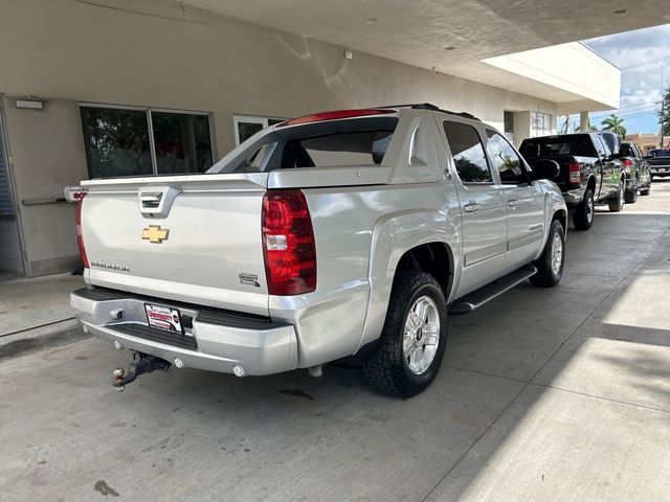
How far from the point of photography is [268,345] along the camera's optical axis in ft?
8.63

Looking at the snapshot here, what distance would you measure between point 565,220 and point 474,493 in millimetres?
5062

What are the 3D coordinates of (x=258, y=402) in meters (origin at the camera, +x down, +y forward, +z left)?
(1.09, 3.69, 0.55)

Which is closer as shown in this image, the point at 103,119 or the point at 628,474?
the point at 628,474

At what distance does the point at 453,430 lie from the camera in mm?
3176

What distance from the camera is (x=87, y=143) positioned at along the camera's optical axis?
816 cm

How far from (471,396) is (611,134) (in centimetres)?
1283

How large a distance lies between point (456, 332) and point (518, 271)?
45.1 inches

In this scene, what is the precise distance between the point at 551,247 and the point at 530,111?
2155 centimetres

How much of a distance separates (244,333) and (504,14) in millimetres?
10751

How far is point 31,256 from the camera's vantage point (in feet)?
25.0

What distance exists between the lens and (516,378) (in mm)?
3873

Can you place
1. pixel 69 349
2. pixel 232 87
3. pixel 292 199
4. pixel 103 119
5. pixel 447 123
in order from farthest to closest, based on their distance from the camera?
1. pixel 232 87
2. pixel 103 119
3. pixel 69 349
4. pixel 447 123
5. pixel 292 199

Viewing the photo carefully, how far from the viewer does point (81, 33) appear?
782 cm

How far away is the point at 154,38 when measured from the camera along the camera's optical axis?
28.6ft

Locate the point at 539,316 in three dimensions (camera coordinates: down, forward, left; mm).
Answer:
(675, 5309, -2113)

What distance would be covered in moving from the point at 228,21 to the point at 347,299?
8695mm

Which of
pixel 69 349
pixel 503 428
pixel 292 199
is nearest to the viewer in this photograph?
pixel 292 199

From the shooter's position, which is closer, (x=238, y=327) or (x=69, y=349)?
(x=238, y=327)

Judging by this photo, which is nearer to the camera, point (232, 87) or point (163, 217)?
point (163, 217)

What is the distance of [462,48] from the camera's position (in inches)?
546

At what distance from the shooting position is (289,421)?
3.40 m

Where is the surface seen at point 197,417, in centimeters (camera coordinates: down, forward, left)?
(114, 350, 94)
